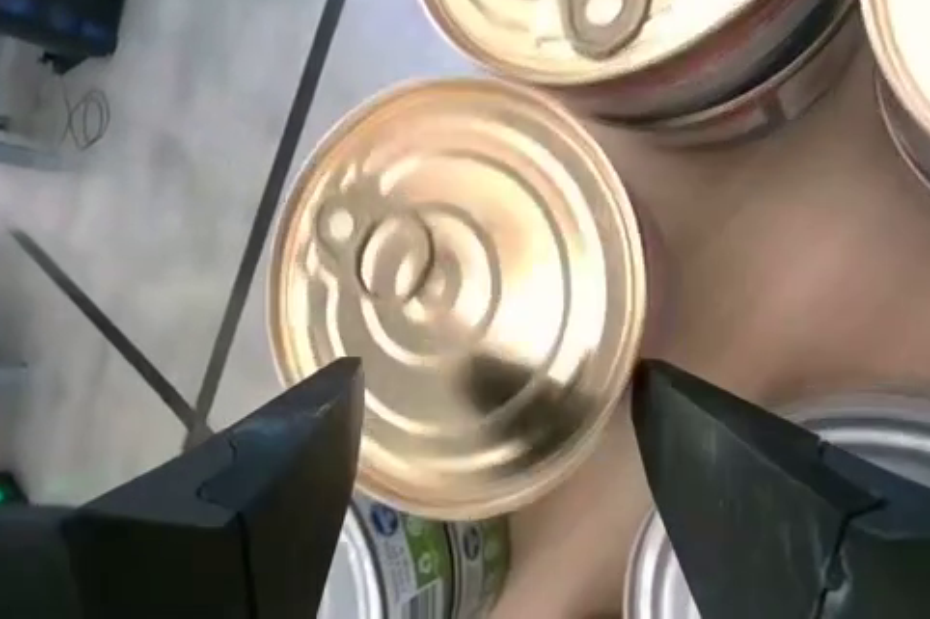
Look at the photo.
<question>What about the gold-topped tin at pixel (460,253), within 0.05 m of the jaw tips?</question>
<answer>Yes</answer>
